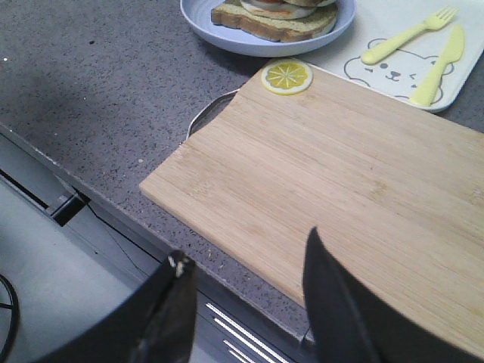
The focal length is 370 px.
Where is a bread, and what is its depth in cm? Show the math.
Position in the image: (229, 14)
Opposite edges: (211, 19), (334, 24)
Apparent size = √((334 - 211)² + (24 - 19)²) = 123 px
Real size ≈ 15.4 cm
Distance = focal length · real size / apparent size = 370 · 15.4 / 123 = 46.3 cm
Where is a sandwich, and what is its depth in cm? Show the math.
Position in the image: (276, 20)
Opposite edges: (212, 21), (335, 21)
Apparent size = 335 - 212 = 123 px
Real size ≈ 15.4 cm
Distance = focal length · real size / apparent size = 370 · 15.4 / 123 = 46.3 cm
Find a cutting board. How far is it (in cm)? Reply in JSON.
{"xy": [336, 156], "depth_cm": 36.0}
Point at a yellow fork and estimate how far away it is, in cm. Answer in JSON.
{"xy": [439, 19], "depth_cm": 48.8}
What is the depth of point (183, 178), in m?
0.354
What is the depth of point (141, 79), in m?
0.463
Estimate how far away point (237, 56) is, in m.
0.480
